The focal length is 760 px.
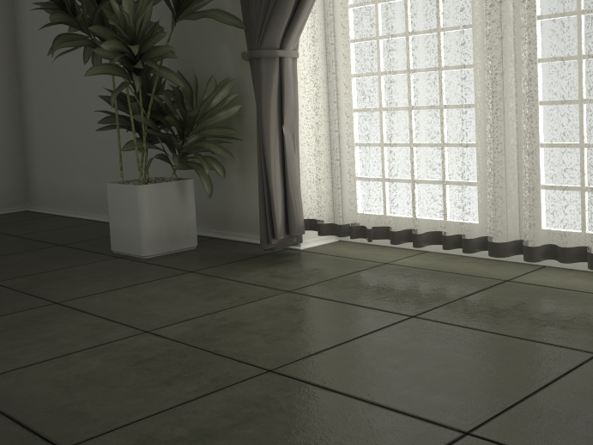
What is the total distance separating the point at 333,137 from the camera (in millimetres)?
3389

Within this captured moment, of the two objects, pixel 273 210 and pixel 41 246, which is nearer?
pixel 273 210

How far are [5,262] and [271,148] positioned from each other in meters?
1.49

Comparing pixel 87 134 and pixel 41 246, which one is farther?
pixel 87 134

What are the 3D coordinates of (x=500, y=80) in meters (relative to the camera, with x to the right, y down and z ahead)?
(0.74, -0.51, 2.70)

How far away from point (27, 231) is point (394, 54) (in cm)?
278

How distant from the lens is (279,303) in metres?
2.71

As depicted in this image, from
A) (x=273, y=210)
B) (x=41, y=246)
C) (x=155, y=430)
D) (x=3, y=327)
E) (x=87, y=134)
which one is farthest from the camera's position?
(x=87, y=134)

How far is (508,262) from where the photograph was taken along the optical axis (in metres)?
3.17

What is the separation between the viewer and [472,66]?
9.17 feet

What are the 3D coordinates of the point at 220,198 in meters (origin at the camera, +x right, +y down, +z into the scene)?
(-0.41, -0.13, 4.14)

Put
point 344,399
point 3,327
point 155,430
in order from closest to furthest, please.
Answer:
1. point 155,430
2. point 344,399
3. point 3,327

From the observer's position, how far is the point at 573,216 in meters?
2.63

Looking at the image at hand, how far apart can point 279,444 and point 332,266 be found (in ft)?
5.57

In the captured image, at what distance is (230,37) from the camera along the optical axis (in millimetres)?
3891

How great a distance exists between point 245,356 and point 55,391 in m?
0.51

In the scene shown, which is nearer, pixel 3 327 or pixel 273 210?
pixel 3 327

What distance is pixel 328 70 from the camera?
11.0 ft

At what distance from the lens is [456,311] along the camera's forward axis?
2493mm

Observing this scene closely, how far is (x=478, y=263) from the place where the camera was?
3.18m

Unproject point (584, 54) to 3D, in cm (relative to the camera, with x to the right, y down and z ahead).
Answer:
(99, -57, 254)

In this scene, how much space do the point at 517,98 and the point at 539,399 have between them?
133 centimetres

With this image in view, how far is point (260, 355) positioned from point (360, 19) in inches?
64.8
